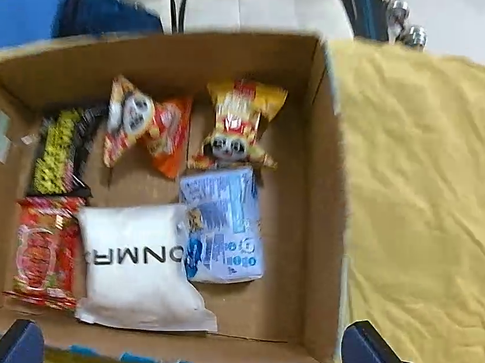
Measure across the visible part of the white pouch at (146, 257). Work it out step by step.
Real size ≈ 10.2 cm
Opposite edges: (145, 329), (147, 206)
Apparent size = √((147 − 145)² + (329 − 206)²) = 123 px
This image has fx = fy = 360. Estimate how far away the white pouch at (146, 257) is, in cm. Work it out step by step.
Distance from the camera = focal length × real size / apparent size = 360 × 10.2 / 123 = 29.9 cm
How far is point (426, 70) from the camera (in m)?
0.34
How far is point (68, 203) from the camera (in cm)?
32.5
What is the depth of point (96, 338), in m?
0.26
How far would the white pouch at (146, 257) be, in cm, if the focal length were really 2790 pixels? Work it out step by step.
Distance from the camera = focal length × real size / apparent size = 2790 × 10.2 / 123 = 231.4 cm
